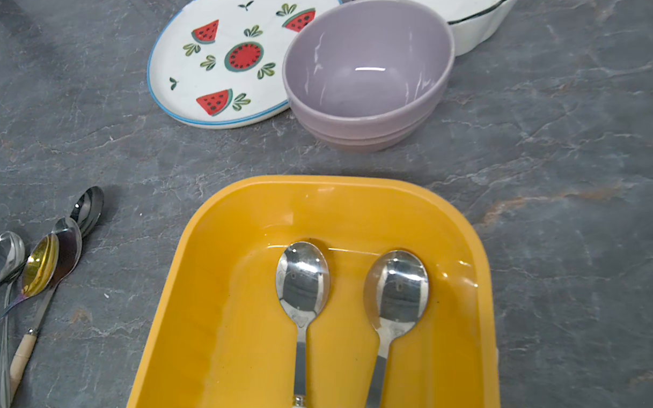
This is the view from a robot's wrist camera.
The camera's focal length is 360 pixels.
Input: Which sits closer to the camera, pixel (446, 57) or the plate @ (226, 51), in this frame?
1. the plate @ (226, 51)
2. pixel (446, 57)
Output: 2
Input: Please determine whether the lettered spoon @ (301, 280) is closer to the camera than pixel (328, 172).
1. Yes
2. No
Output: 1
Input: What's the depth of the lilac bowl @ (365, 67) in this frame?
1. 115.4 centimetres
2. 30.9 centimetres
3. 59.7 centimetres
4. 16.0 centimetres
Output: 2
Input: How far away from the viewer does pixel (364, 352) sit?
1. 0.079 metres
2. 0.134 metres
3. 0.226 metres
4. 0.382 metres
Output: 3
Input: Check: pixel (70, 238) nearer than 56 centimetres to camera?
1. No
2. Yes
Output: 2
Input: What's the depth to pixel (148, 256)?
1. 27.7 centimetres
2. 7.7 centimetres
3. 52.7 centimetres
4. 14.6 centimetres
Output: 1
